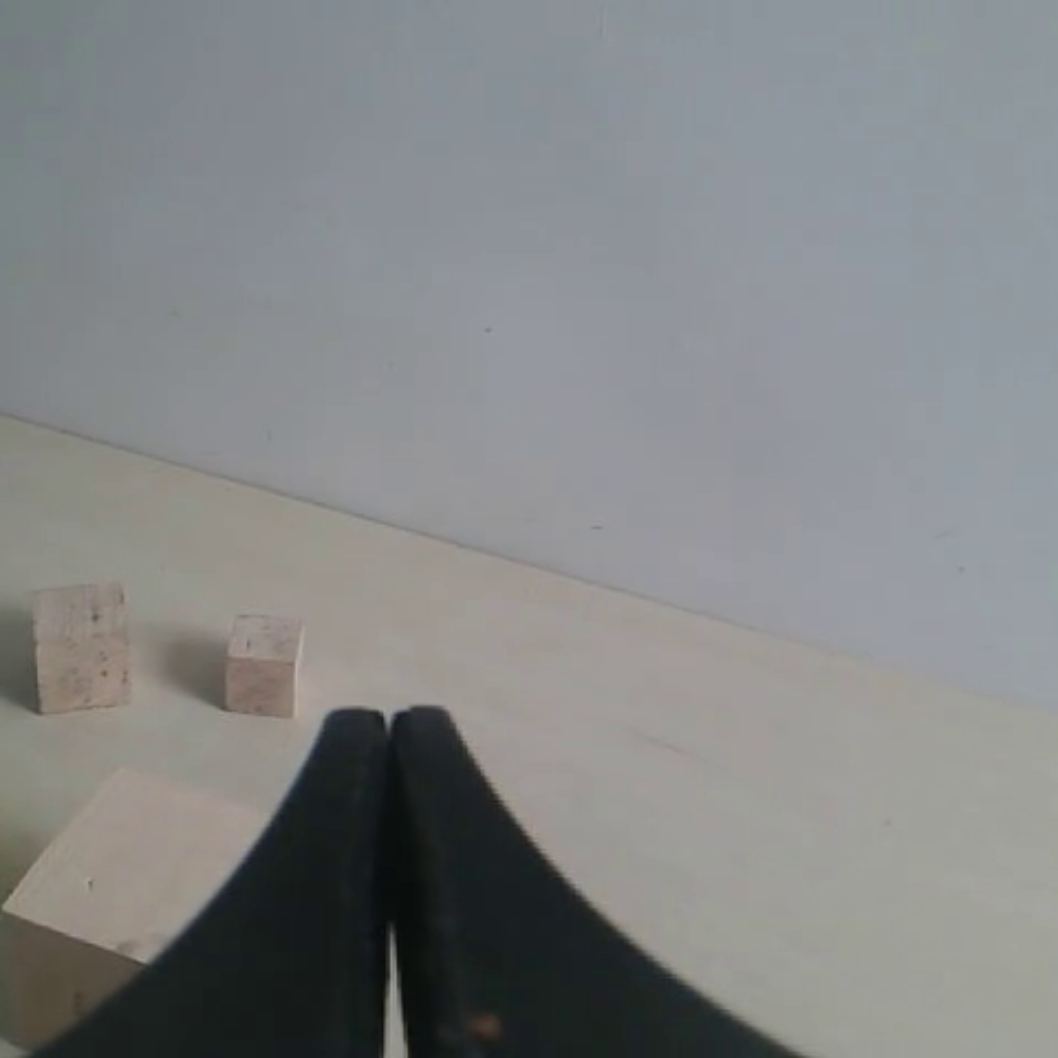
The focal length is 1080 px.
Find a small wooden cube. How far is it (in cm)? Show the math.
Pixel: (82, 629)
Edges: (78, 586), (85, 707)
Size in pixels = √((85 − 78)² + (707 − 586)²) = 121 px
Physical size ≈ 6.8 cm
Distance = focal length × physical size ÷ size in pixels = 1080 × 6.8 ÷ 121 = 60.7 cm
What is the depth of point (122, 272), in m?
0.816
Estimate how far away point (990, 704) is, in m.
0.676
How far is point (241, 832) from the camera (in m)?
0.440
